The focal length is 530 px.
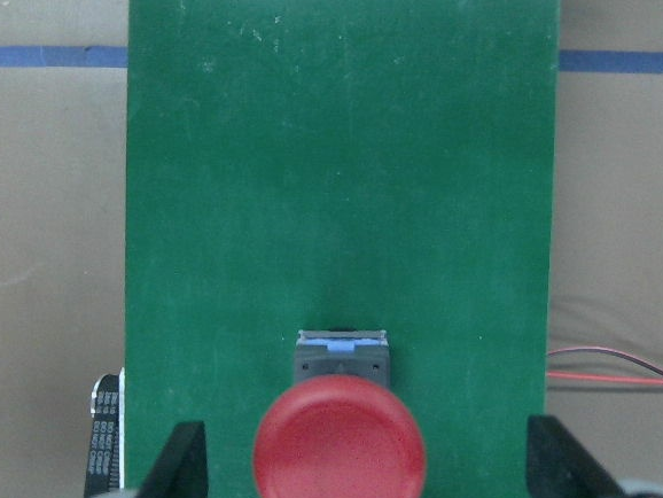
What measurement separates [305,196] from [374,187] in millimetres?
24

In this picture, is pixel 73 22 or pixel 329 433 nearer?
pixel 329 433

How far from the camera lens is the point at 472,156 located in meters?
0.180

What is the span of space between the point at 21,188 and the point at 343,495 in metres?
0.217

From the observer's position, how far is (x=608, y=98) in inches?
9.76

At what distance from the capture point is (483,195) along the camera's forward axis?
0.181 m

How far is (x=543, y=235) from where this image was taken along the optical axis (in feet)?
0.589

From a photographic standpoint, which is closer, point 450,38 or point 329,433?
point 329,433

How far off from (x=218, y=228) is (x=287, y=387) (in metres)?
0.061

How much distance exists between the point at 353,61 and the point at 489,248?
79mm

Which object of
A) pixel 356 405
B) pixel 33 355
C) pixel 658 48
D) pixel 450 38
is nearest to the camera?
pixel 356 405

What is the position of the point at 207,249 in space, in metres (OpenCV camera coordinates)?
(-0.044, 0.000, 0.187)

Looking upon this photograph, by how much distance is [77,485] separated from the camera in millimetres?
272

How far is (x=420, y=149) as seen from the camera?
182mm

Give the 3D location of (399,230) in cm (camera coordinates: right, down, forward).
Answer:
(2.3, -0.7, 18.3)

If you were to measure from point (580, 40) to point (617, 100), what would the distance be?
1.28 inches

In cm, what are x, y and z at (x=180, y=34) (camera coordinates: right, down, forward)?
(-5.3, -7.5, 18.4)

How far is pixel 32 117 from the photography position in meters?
0.261

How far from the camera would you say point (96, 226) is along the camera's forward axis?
263 millimetres

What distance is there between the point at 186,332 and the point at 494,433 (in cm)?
11.3

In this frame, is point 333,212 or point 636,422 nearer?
point 333,212

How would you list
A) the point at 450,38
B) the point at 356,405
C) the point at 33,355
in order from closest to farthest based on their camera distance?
the point at 356,405, the point at 450,38, the point at 33,355

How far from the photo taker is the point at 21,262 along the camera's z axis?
0.266 m
